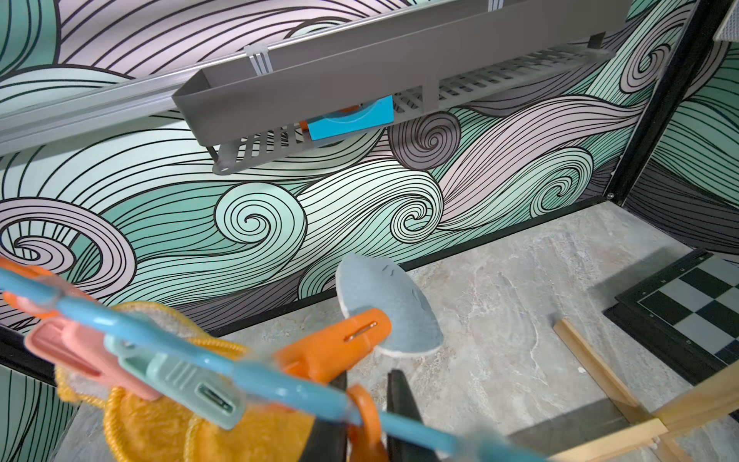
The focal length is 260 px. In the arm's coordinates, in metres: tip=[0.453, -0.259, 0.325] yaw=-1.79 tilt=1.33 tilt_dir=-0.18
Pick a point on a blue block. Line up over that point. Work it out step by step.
Blue block: pixel (352, 119)
Spot straight below the gripper: below the image
Gap right in the image: about -0.006 m
Gap up in the image: about 0.192 m
Image right, in the arm's axes = (cos(yaw), sin(yaw)) = (cos(-1.79), sin(-1.79)) = (-0.217, -0.976)
Image up, in the arm's axes = (-sin(yaw), cos(yaw)) = (0.976, -0.217)
Move = gap right * image right + gap up * image up = -0.006 * (-0.217, -0.976) + 0.192 * (0.976, -0.217) = (0.189, -0.036) m
Target = tip + move = (0.453, -0.259) + (0.189, -0.036) = (0.642, -0.295) m
Distance to move = sqrt(0.189^2 + (-0.036)^2) = 0.192 m
Lined up already (within 0.02 m)? 0.192 >= 0.02, so no
